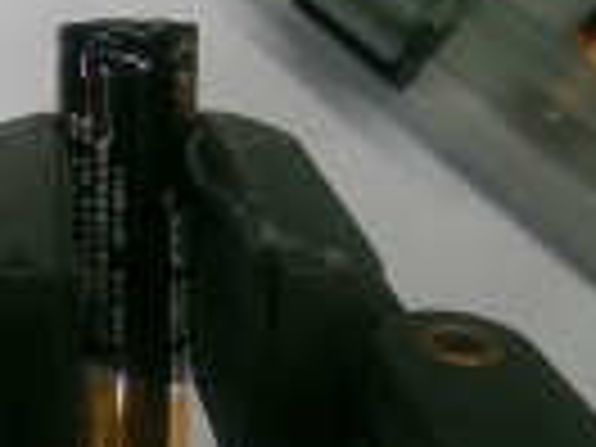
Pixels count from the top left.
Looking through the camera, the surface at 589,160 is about 177 mm away.
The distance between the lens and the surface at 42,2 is 188 mm.
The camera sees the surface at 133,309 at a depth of 102 mm.
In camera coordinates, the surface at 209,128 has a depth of 103 mm.
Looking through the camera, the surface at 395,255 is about 185 mm away.
